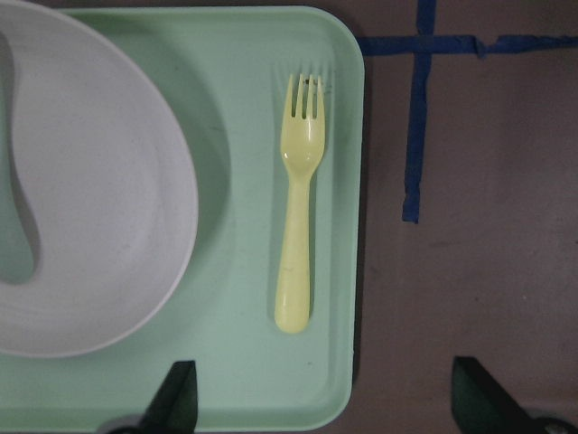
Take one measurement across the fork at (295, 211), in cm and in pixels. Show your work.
Real size ≈ 15.6 cm
Opposite edges: (285, 331), (307, 80)
Size in the image = √((307 - 285)² + (331 - 80)²) = 252 px
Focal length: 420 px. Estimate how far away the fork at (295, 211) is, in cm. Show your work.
Depth = focal length · real size / size in the image = 420 · 15.6 / 252 = 26.0 cm
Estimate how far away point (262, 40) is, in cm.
23.1
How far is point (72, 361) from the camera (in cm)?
28.0
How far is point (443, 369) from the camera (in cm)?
28.7
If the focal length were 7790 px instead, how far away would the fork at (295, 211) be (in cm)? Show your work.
Depth = focal length · real size / size in the image = 7790 · 15.6 / 252 = 482.2 cm
